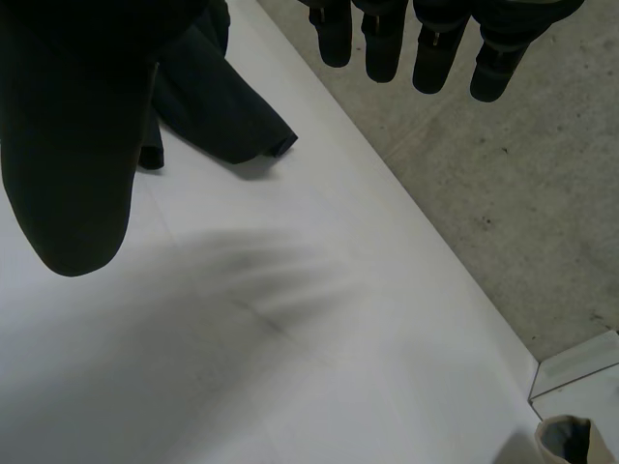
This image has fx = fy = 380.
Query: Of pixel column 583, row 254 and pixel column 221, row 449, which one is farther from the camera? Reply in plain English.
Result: Pixel column 583, row 254, by depth.
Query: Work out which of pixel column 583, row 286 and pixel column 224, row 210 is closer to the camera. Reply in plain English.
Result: pixel column 224, row 210
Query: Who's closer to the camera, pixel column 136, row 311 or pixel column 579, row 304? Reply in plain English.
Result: Pixel column 136, row 311.
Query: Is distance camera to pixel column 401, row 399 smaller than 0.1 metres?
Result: no
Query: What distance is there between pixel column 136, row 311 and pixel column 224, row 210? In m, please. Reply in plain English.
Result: About 0.116 metres, straight-line.
